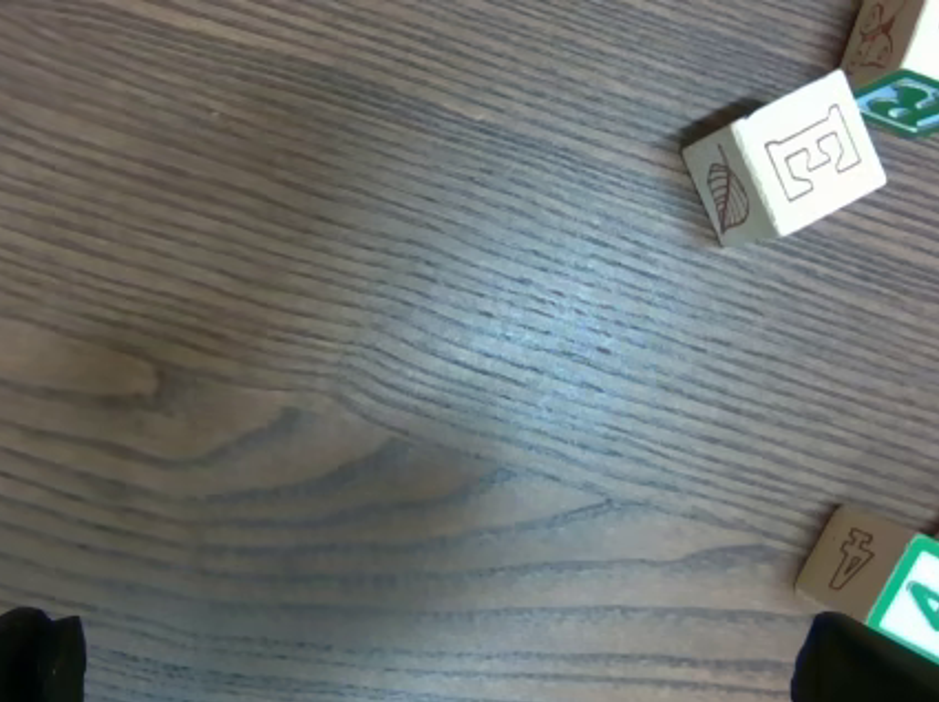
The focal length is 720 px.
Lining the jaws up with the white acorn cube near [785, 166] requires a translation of 3.6 in right and 1.9 in up.
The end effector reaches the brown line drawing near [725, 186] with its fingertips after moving 3.2 in right, 1.6 in up and 4.8 in forward.
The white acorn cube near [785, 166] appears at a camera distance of 6.8 in.
